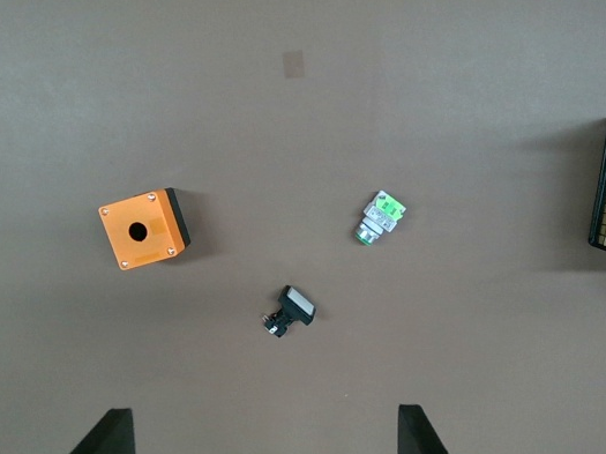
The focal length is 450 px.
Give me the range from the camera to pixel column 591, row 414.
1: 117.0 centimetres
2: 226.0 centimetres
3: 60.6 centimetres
3
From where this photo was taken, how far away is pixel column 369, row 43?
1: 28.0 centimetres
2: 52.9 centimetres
2
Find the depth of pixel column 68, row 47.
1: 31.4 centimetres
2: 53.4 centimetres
2
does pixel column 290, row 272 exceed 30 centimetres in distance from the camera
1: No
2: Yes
2
